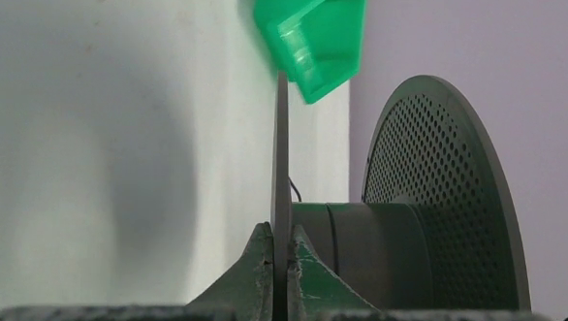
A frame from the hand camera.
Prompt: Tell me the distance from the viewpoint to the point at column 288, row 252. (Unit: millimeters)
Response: Roughly 110 millimeters.

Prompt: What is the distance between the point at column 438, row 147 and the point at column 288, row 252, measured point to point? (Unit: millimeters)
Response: Roughly 85 millimeters.

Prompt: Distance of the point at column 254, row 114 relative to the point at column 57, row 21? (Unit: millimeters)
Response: I get 221 millimeters.

